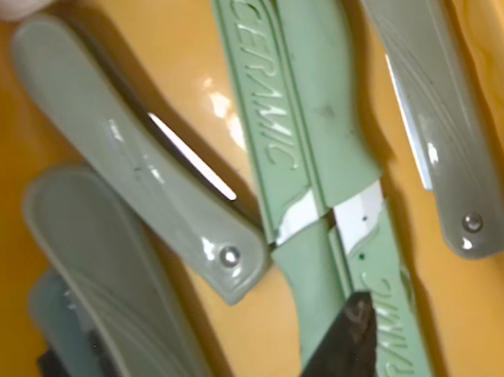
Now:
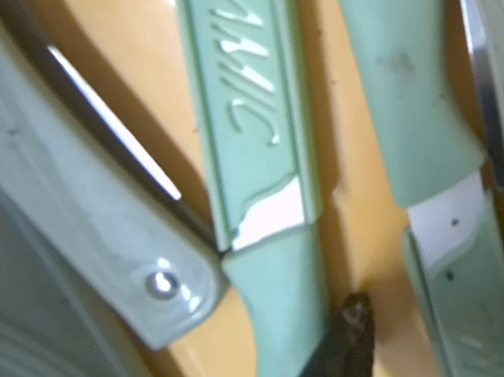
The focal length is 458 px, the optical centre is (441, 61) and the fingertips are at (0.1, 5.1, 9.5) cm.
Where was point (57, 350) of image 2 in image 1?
[148, 324]
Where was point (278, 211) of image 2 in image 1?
[303, 212]
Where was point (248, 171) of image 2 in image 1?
[281, 187]
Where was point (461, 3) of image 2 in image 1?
[386, 73]
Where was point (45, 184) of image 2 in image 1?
[157, 200]
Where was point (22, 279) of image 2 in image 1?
[133, 273]
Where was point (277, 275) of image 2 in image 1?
[305, 254]
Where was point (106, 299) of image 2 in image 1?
[193, 272]
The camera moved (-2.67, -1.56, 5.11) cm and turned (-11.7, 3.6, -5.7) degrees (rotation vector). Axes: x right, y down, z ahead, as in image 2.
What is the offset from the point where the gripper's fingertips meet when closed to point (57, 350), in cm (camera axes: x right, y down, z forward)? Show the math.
In image 1: (148, 324)
Lens distortion: small
Corrected for the turn = (148, 324) rotated by (11.7, -3.6, 5.7) degrees = (113, 190)
Shift in y = 190 − 350 = -160 px
Pixels from centre = 190 − 61 = 129 px
Depth = (focal length × move down − pixels from centre × move ahead) ÷ shift = (458 × (-1.56) − 129 × 5.11) ÷ (-160) = (-714.48 − 659.19) ÷ (-160) = -1373.67 ÷ (-160) = 8.6 cm
Right of the camera ≈ -7.2 cm
Down from the camera ≈ 5.1 cm
From the fingertips = (right, down, depth) − fingertips = (-7.2, 5.1, 8.6) − (0.1, 5.1, 9.5) = (-7.3, 0.0, -0.9) cm
Between the fingers? no
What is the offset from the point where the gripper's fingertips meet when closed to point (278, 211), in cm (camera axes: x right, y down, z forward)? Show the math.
In image 1: (303, 212)
Lens distortion: small
Corrected for the turn = (303, 212) rotated by (11.7, -3.6, 5.7) degrees = (268, 100)
Shift in y = 100 − 211 = -111 px
Pixels from centre = 100 − 61 = 39 px
Depth = (focal length × move down − pixels from centre × move ahead) ÷ shift = (458 × (-1.56) − 39 × 5.11) ÷ (-111) = (-714.48 − 199.29) ÷ (-111) = -913.77 ÷ (-111) = 8.2 cm
Right of the camera ≈ -2.9 cm
Down from the camera ≈ 2.5 cm
From the fingertips = (right, down, depth) − fingertips = (-2.9, 2.5, 8.2) − (0.1, 5.1, 9.5) = (-3.0, -2.6, -1.3) cm
Between the fingers? no
